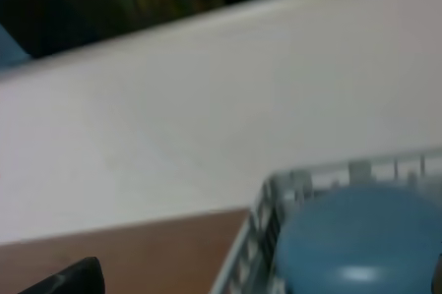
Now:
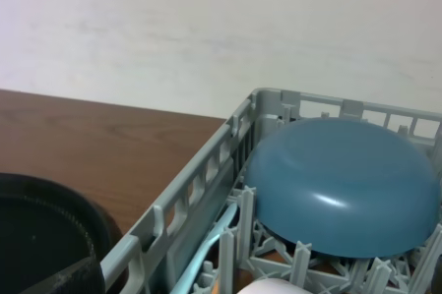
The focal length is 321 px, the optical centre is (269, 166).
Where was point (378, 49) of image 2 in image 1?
[366, 107]
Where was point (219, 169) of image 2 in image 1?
[250, 266]
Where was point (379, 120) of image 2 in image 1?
[388, 172]
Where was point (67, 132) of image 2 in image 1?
[114, 261]
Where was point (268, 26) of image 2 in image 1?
[263, 118]
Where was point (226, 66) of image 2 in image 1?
[237, 161]
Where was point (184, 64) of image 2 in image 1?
[201, 170]
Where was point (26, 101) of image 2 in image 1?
[75, 242]
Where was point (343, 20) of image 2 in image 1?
[326, 93]
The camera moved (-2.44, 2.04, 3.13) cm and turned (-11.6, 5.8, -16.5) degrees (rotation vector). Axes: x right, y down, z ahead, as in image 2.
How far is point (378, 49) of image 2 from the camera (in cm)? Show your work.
In image 1: (366, 107)
Lens distortion: small
Corrected for the turn = (366, 107) rotated by (11.6, -5.8, 16.5) degrees = (358, 67)
Disparity in x = 358 - 378 = -20 px
Pixels from centre = 358 - 269 = 89 px
Depth = (focal length * move right - pixels from centre * move ahead) / disparity = (321 * (-2.44) - 89 * 3.13) / (-20) = (-783.24 - 278.57) / (-20) = -1061.81 / (-20) = 53.1 cm
